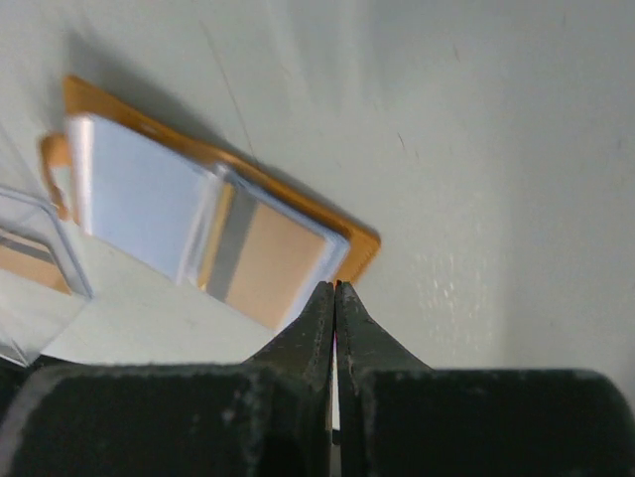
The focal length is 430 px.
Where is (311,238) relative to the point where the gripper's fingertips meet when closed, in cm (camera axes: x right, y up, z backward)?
(-0.9, 1.7, -4.9)

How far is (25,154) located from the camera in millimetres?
254

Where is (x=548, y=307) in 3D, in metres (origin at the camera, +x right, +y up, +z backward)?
(0.101, -0.030, -0.181)

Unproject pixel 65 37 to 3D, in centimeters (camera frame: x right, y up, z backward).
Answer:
(-11.0, 8.8, -19.1)

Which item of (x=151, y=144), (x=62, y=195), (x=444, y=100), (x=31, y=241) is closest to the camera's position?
(x=444, y=100)

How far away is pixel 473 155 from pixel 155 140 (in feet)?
0.457

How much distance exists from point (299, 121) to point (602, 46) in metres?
0.105

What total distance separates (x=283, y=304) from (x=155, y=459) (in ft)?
0.680

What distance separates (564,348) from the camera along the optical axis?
0.192 meters

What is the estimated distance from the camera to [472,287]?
0.625 feet

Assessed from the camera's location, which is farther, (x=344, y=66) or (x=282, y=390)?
(x=344, y=66)

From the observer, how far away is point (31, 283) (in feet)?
1.184

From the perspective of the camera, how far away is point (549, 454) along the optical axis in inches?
1.17

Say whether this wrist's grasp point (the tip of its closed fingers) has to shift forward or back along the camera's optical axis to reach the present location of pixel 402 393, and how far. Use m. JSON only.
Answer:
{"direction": "back", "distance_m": 0.116}

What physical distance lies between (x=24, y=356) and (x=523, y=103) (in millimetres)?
549

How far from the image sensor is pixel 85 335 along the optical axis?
1.265 feet

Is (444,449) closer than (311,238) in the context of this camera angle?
Yes

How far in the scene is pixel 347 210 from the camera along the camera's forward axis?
0.190 m

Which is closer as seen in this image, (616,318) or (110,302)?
(616,318)

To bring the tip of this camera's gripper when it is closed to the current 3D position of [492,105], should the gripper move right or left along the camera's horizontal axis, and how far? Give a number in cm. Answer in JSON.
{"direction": "right", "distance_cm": 5.3}

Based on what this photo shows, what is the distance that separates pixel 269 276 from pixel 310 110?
95 mm

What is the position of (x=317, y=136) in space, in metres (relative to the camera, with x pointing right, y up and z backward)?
(0.000, 0.041, -0.174)

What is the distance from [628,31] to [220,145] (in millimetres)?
154

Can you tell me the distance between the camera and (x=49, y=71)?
0.679 feet

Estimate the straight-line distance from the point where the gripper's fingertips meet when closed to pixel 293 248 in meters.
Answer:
0.061

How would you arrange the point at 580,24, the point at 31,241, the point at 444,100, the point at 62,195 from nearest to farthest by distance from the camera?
the point at 580,24 < the point at 444,100 < the point at 62,195 < the point at 31,241

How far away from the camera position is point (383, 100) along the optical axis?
0.154m
